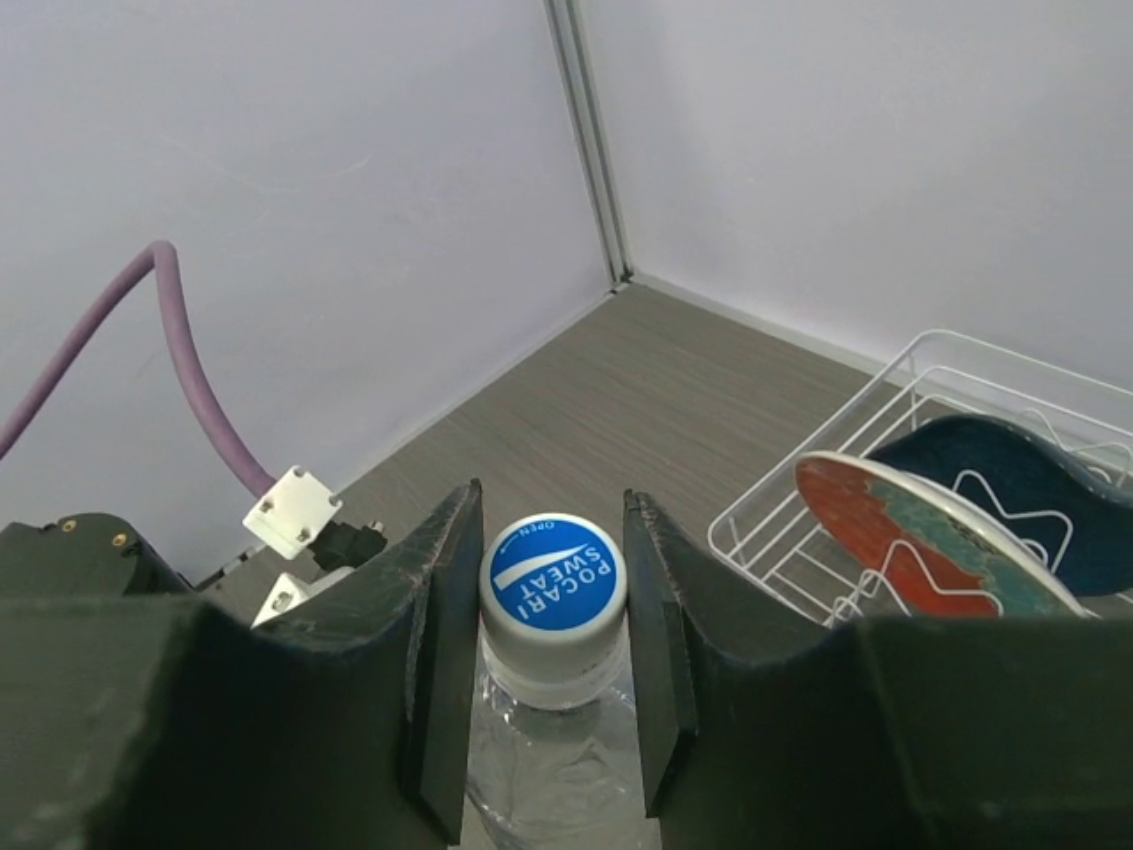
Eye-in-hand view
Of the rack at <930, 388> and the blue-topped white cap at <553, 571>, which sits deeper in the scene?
The rack.

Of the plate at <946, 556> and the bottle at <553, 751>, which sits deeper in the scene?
The plate.

